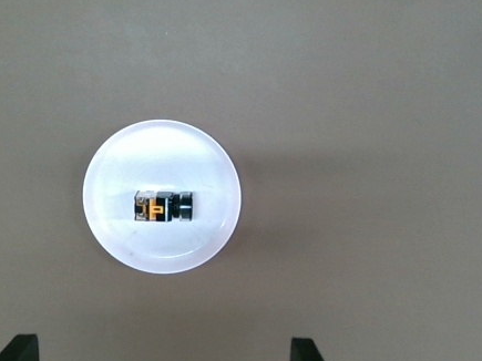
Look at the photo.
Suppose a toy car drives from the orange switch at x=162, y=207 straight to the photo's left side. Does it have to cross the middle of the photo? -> No.
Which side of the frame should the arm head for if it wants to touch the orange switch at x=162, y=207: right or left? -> Left.
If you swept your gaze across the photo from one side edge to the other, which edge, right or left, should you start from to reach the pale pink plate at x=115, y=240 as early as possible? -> Left.
